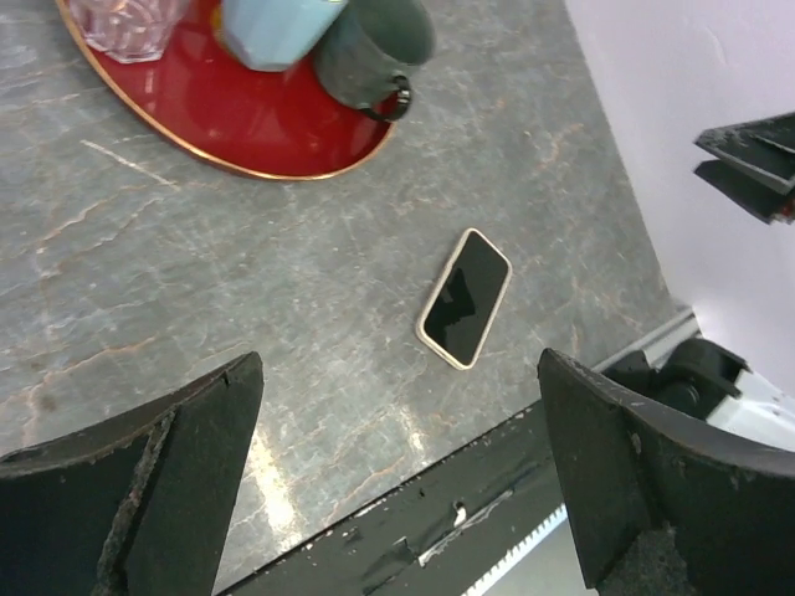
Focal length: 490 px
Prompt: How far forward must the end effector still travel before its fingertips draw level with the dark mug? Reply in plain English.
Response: The dark mug: 13.5 in.

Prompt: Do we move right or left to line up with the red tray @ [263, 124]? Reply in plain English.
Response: It's left for the red tray.

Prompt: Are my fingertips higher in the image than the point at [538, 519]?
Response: Yes.

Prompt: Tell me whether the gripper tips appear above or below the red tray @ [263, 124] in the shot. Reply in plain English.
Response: In the shot, the gripper tips are below the red tray @ [263, 124].

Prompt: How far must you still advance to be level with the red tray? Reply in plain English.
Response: Still 12.2 in.

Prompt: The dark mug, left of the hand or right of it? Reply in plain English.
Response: Confirmed: left.

